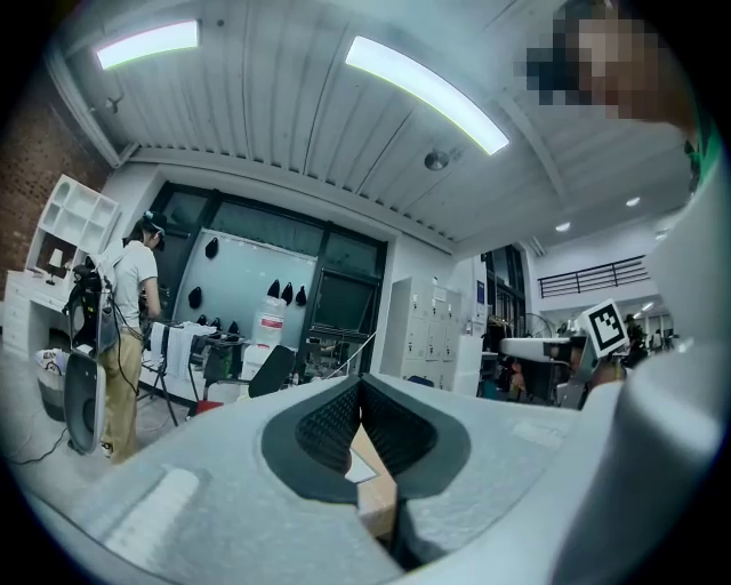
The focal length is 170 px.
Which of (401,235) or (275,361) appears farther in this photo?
(401,235)

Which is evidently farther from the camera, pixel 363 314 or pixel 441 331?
pixel 363 314

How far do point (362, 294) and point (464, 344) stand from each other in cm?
160.1

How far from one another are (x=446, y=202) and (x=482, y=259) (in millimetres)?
2201

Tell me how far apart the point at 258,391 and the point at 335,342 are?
137.9 centimetres

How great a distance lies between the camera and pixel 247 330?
1845mm

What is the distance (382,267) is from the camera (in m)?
2.680

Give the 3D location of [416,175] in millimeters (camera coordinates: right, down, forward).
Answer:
(638, -1334, 1744)

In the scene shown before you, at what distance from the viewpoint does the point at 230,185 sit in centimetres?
174.3

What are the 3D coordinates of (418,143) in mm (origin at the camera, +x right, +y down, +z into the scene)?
(559, -1434, 1342)

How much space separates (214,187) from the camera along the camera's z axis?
176.1 cm

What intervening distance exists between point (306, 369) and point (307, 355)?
0.235 metres

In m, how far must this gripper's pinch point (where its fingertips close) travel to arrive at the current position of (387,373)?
1.996

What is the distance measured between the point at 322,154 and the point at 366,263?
5.369 ft

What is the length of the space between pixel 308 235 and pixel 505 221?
9.590 feet

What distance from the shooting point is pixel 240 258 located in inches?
76.12

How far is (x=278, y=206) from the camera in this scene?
85.61 inches

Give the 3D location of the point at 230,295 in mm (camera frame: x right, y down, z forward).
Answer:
(-1608, 65, 1826)

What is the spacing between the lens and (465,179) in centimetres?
161.7

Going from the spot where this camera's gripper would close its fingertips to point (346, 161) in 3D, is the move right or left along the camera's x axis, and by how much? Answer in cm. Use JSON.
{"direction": "left", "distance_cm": 17.6}

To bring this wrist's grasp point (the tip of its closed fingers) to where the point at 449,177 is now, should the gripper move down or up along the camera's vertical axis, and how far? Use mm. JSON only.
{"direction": "up", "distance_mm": 1347}

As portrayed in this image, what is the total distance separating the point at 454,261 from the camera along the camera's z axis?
2.985 meters

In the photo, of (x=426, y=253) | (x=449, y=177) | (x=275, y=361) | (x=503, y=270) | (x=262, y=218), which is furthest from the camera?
(x=503, y=270)

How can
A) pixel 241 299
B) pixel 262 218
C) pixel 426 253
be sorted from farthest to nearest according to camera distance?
pixel 426 253
pixel 262 218
pixel 241 299

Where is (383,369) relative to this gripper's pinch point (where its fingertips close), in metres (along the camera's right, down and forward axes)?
(0.256, 0.910, 1.860)

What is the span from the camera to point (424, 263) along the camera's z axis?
264.5 cm

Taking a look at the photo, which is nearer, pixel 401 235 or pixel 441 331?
pixel 441 331
